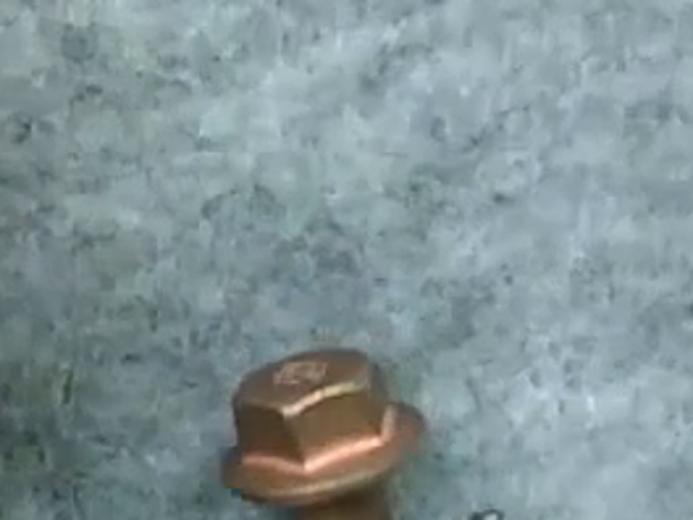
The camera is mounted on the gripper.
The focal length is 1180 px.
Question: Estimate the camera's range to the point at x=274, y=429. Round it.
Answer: about 0.11 m

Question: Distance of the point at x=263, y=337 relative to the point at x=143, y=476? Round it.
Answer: about 0.02 m

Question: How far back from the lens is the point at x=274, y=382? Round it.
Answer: about 0.11 m

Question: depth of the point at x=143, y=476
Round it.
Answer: about 0.12 m

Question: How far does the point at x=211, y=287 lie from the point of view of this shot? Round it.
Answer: about 0.12 m

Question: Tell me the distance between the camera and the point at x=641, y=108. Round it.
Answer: about 0.12 m

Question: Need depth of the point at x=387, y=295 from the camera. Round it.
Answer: about 0.12 m

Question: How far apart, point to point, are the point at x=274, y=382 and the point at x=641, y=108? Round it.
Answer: about 0.05 m

